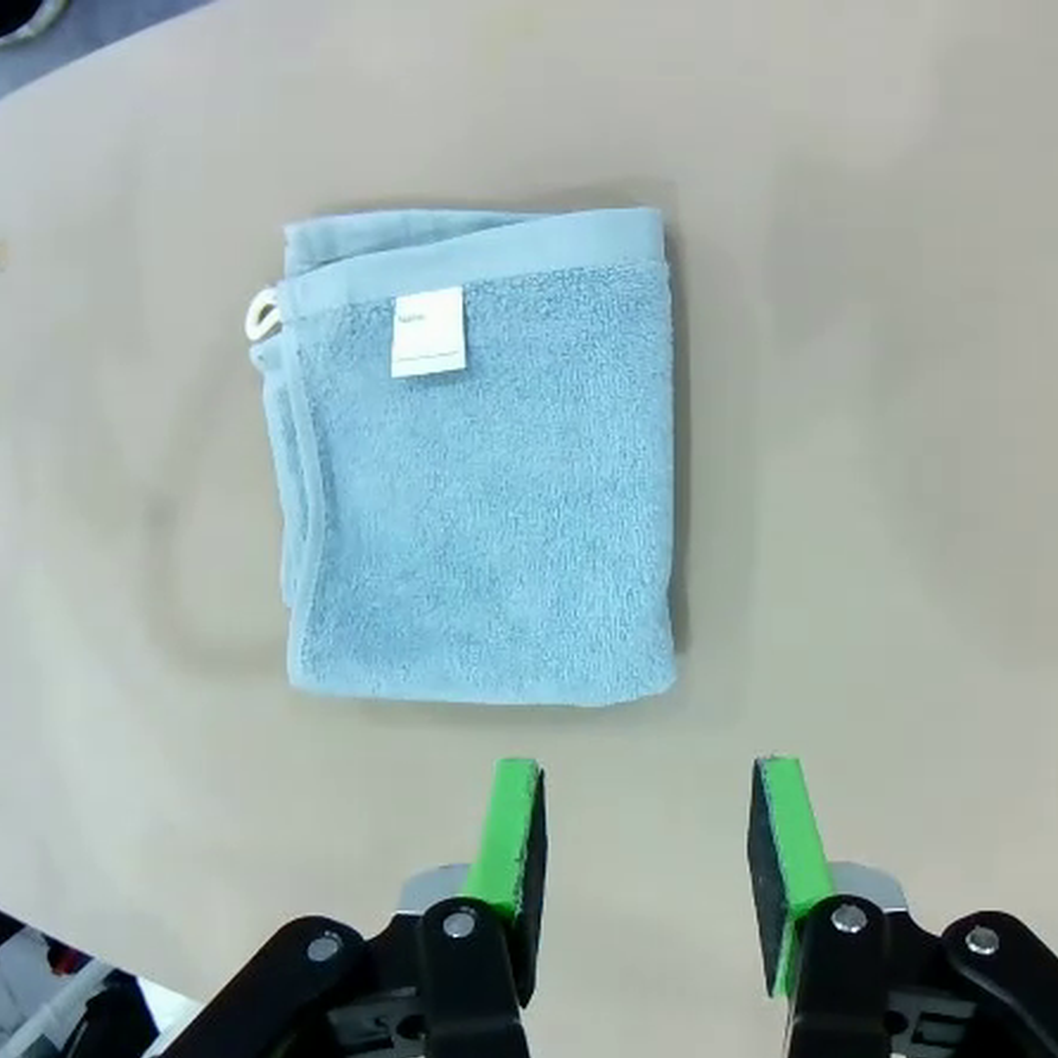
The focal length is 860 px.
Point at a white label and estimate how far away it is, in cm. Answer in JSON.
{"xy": [425, 319], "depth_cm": 31.5}
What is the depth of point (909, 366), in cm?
28.9
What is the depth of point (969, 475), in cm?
29.3
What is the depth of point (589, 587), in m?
0.325
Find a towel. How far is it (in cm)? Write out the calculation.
Position in the image: (480, 511)
Edges: (460, 211), (465, 700)
Size in pixels = √((465 − 460)² + (700 − 211)²) = 489 px
True size ≈ 19.4 cm
Distance = focal length × true size ÷ size in pixels = 860 × 19.4 ÷ 489 = 34.1 cm
